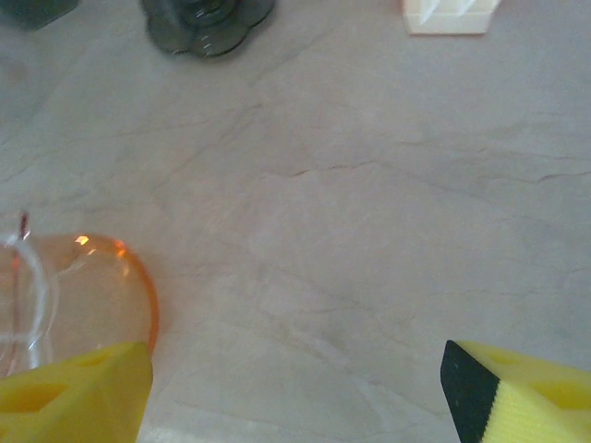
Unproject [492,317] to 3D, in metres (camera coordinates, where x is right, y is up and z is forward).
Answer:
(0.106, -0.050, 0.190)

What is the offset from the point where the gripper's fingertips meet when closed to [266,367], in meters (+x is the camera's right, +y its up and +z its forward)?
(-0.015, -0.046, 0.109)

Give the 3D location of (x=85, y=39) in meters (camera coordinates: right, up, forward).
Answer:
(-0.154, 0.137, 0.268)

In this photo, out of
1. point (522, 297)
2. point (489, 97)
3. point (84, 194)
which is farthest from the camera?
point (84, 194)

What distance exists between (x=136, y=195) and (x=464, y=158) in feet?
0.669

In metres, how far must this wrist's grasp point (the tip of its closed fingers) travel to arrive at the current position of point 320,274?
0.116

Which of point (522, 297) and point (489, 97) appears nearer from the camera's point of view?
point (522, 297)

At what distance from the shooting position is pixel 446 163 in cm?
21.0

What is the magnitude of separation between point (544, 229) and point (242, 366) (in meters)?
0.183

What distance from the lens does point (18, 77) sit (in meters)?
0.270

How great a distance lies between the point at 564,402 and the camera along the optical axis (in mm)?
69

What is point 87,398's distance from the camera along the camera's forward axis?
0.066 m

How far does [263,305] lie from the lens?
209mm

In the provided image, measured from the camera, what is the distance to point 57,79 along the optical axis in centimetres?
26.4

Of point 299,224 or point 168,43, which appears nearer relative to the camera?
point 299,224

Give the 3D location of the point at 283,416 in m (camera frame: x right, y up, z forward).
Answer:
(-0.004, -0.105, 0.196)

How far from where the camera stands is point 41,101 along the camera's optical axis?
26.3cm

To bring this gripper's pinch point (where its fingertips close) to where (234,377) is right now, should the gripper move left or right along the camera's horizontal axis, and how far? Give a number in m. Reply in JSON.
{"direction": "left", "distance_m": 0.034}

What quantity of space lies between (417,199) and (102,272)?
0.198 m

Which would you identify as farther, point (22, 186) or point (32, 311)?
point (22, 186)

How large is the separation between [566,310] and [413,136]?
12.3cm

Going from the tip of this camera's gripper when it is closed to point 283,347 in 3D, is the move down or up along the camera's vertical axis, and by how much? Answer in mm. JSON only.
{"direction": "down", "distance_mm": 35}

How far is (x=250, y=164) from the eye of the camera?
22.8cm

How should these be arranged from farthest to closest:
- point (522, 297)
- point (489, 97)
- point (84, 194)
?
point (84, 194) > point (489, 97) > point (522, 297)

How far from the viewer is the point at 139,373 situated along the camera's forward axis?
0.087 metres

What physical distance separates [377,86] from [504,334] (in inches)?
6.28

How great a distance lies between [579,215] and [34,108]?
359 millimetres
